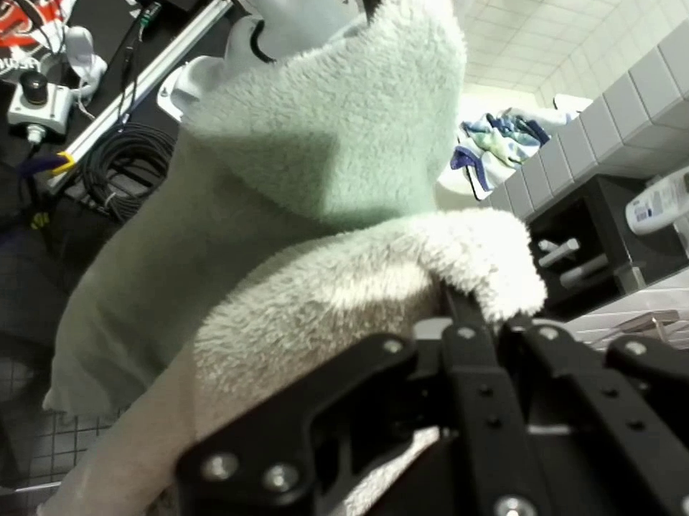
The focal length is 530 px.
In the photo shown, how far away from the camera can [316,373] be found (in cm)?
11.1

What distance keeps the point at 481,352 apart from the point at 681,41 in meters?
1.139

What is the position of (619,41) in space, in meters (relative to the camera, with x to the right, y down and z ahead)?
(1.195, -0.947, 2.208)

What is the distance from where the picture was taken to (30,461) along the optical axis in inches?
54.98

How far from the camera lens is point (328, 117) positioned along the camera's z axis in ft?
0.534

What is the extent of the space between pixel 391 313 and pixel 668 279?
40.8cm

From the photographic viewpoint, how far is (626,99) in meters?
1.084

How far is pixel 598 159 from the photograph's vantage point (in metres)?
1.154

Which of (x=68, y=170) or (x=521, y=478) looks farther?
(x=68, y=170)

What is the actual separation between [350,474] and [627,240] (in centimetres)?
120.4

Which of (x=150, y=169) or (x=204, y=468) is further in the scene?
(x=150, y=169)

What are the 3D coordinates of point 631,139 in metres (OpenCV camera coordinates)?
(0.611, -0.254, 1.079)

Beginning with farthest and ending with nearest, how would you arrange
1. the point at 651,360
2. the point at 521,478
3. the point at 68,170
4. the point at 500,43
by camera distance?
the point at 500,43 > the point at 68,170 > the point at 651,360 > the point at 521,478

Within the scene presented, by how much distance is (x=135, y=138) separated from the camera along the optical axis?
94.8 cm

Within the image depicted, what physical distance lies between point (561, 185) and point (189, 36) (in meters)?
0.909

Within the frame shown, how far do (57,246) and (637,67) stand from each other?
118.9cm

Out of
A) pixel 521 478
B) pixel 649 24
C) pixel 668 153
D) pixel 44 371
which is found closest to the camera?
pixel 521 478

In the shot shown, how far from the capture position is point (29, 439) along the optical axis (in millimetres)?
1416

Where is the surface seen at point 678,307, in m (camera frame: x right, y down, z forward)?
(0.389, 0.057, 0.585)

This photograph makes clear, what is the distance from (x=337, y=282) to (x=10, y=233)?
3.152 ft

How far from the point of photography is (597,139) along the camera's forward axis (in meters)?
1.159

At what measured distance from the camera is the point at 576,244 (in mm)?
1302
